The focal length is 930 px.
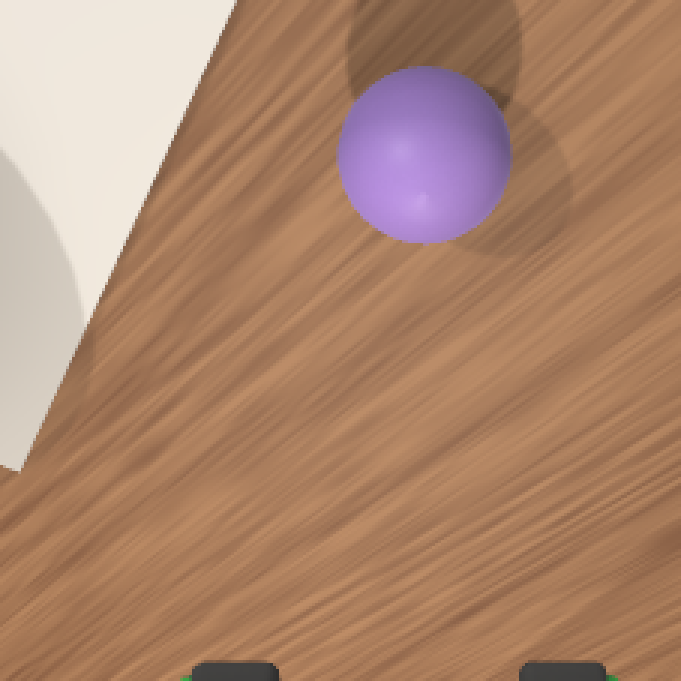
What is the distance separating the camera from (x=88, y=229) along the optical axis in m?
0.252

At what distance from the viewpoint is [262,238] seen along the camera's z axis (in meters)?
0.252

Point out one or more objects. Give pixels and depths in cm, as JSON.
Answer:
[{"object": "ball", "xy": [424, 154], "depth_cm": 19.1}]

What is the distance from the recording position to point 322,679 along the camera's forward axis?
0.371 m

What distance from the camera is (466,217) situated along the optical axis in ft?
0.659

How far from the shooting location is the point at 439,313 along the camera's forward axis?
0.260m
